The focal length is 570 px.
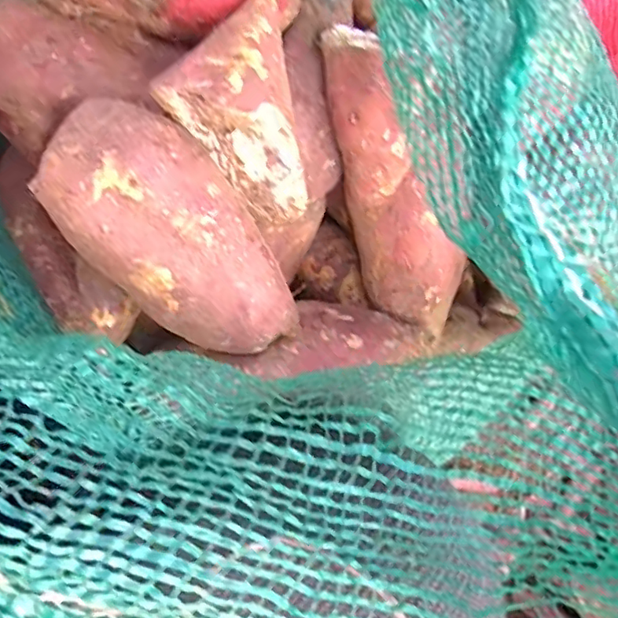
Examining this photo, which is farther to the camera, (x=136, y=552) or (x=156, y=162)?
(x=156, y=162)

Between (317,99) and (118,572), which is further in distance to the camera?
(317,99)

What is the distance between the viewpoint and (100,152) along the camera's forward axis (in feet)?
0.683

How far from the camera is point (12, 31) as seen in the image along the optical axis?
239 mm

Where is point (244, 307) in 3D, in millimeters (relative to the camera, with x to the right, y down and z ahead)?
(-25, -1, 217)

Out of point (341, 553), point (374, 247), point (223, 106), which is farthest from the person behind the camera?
point (374, 247)

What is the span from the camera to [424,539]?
0.153 m

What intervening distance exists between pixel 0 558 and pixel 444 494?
113 millimetres

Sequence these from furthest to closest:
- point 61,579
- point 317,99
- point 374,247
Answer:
point 374,247 → point 317,99 → point 61,579

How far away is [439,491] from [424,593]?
0.033 m

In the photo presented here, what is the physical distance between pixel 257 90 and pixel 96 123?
64 mm

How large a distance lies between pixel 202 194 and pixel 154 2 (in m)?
0.087

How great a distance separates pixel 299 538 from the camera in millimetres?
130

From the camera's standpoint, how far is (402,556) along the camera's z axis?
14.4 centimetres

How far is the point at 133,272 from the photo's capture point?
8.38 inches

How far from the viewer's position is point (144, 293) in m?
0.215

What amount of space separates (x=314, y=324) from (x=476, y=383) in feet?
0.271

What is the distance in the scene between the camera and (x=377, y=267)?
278mm

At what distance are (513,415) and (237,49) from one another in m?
0.158

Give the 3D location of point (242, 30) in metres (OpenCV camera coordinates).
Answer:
(-0.024, -0.102, 0.210)

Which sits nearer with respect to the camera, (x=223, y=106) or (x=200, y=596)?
(x=200, y=596)

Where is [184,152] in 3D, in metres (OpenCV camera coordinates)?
(-0.047, -0.058, 0.214)

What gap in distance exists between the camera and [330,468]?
0.150 metres
